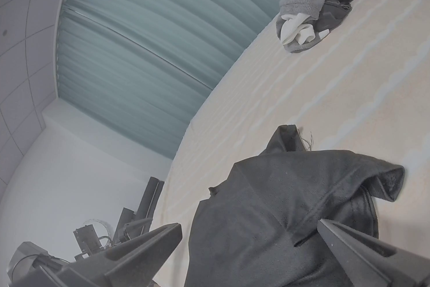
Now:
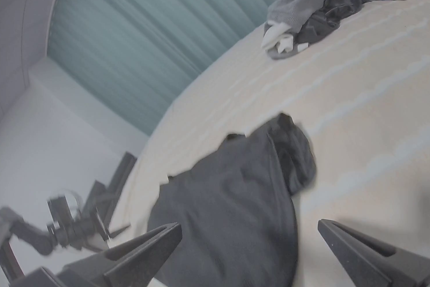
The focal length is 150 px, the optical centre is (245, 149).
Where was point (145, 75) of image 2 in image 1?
[159, 100]
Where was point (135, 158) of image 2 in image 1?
[162, 181]
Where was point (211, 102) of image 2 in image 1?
[237, 109]
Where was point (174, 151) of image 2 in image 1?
[206, 165]
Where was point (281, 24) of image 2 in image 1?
[299, 14]
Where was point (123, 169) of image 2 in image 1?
[150, 194]
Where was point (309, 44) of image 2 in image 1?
[330, 30]
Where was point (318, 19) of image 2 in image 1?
[333, 4]
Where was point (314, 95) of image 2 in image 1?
[360, 72]
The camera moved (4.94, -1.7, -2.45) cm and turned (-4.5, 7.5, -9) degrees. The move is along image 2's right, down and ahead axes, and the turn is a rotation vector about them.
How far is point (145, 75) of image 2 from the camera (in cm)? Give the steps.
Same point in image 1: (159, 100)
Lens distortion: too large to triangulate
Depth ≈ 155.2 cm
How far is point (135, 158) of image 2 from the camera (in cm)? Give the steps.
Same point in image 1: (162, 181)
Lens distortion: too large to triangulate
Depth ≈ 211.5 cm
